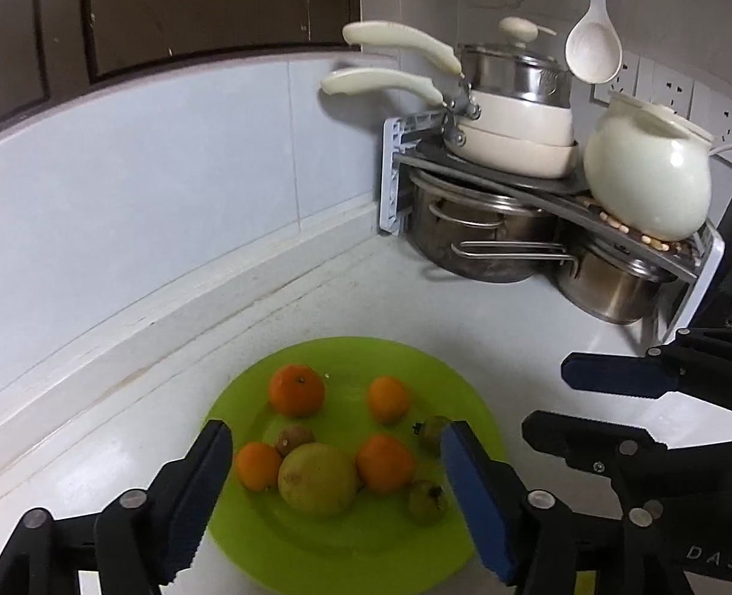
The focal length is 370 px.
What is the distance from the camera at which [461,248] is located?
1.180 ft

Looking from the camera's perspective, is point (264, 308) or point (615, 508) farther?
point (264, 308)

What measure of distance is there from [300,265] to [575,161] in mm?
349

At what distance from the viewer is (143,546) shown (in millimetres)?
54

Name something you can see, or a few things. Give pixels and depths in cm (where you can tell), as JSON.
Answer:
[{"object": "large yellow-green fruit", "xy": [317, 479], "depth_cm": 19.3}, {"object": "corner rack", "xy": [552, 187], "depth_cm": 35.5}, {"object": "raised backsplash ledge", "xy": [100, 343], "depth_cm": 26.9}, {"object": "lime green plate", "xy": [341, 560], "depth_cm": 18.2}, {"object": "white ladle", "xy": [594, 42]}]

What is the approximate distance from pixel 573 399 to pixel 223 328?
13.90 inches

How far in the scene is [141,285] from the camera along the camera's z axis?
291 mm

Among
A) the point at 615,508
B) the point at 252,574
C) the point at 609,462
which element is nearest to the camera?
the point at 609,462

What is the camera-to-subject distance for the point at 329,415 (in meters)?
0.277

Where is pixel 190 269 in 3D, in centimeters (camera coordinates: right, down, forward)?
(-16.9, -3.0, 32.9)

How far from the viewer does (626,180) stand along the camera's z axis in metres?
0.275

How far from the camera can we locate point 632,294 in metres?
0.359

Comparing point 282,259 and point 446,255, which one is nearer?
point 282,259

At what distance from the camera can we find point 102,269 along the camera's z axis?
253mm

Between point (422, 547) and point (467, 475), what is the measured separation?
0.470 feet

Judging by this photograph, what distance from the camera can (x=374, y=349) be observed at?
1.043 ft

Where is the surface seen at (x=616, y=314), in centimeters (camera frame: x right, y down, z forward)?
(31.0, 1.4, 38.2)

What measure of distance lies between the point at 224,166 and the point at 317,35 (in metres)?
0.234
